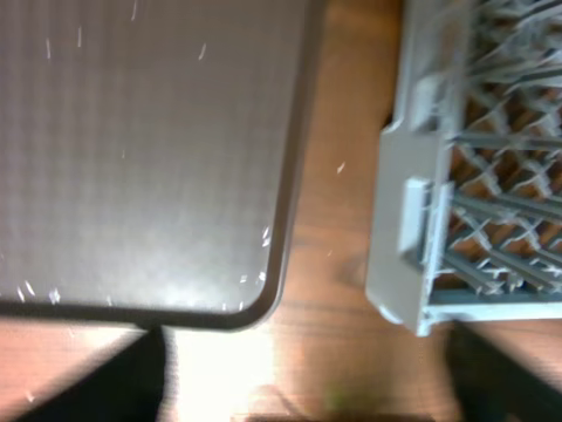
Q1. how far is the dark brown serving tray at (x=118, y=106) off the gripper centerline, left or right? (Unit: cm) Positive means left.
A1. 14.5

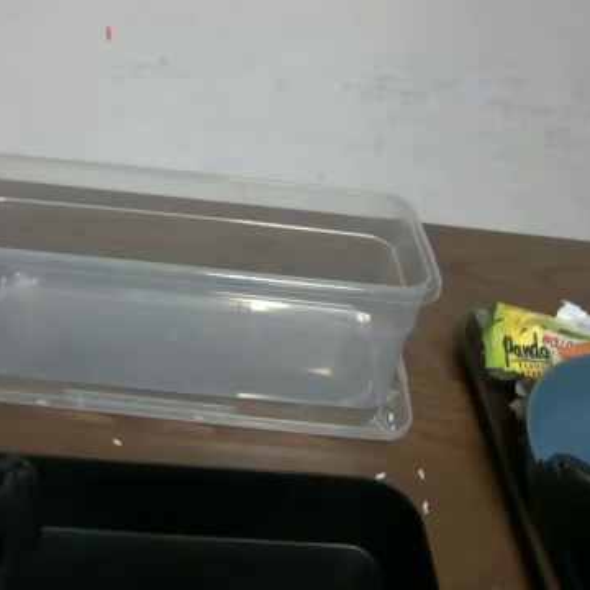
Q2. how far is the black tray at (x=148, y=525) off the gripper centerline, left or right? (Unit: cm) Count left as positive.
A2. 6.5

